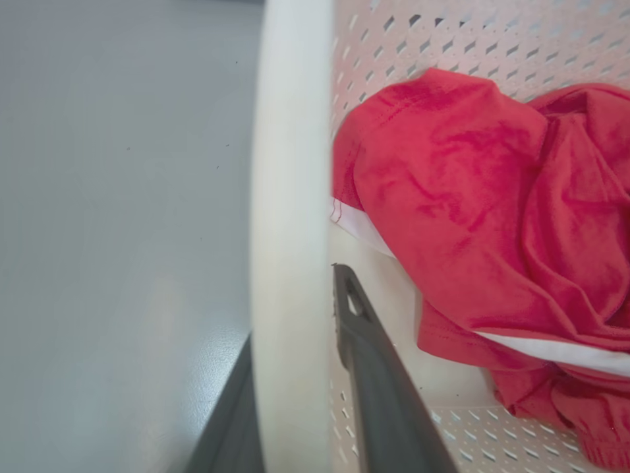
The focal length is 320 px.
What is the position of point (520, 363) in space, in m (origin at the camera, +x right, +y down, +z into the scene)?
(0.124, 0.077, 0.188)

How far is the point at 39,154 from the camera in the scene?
20.4 cm

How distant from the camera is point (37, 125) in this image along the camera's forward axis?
20.8 cm

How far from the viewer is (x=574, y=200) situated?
19.3 cm

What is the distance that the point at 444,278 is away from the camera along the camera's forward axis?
0.592ft

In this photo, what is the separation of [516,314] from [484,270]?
33mm

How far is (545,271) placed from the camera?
18.8 cm

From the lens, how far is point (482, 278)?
18.2 centimetres

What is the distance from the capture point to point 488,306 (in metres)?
0.184

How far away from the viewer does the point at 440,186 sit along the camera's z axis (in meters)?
0.199

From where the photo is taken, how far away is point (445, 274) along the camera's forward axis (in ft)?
0.594

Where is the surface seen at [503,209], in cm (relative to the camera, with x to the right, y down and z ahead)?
(12.0, -1.7, 20.4)

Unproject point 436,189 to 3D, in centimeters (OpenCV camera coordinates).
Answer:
(7.4, -2.9, 19.8)
